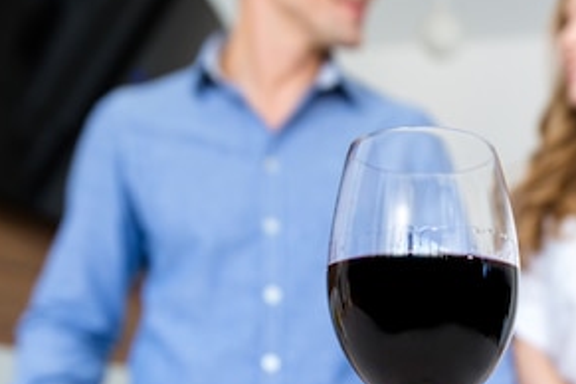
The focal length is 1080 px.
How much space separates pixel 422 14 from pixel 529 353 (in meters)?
3.65

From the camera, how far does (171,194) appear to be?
1.64 metres

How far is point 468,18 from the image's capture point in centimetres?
501

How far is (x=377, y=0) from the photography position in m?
4.77

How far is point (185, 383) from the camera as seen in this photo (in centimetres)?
159

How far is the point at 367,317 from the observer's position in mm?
570

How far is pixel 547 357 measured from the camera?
62.0 inches

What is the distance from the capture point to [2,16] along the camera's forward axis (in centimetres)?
211

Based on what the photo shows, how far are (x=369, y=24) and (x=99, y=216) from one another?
3667 millimetres

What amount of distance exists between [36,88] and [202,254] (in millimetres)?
812

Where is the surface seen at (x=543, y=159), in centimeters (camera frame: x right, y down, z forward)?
(42, -5, 175)

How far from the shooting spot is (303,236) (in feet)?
5.39

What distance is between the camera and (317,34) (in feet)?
5.98

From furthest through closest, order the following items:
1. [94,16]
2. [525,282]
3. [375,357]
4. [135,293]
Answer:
[135,293] > [94,16] > [525,282] > [375,357]

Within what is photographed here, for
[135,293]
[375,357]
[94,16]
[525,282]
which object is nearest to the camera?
[375,357]

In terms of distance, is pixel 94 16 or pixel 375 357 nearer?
pixel 375 357

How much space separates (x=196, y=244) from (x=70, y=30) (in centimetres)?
88

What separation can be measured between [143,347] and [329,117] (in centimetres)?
47

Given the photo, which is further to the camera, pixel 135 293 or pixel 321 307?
pixel 135 293

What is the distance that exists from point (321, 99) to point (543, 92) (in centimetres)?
362

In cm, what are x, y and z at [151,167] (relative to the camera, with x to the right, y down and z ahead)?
(-21, -4, 167)

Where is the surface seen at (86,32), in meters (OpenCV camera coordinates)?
(-0.43, -0.34, 2.38)

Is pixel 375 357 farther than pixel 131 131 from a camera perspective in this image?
No
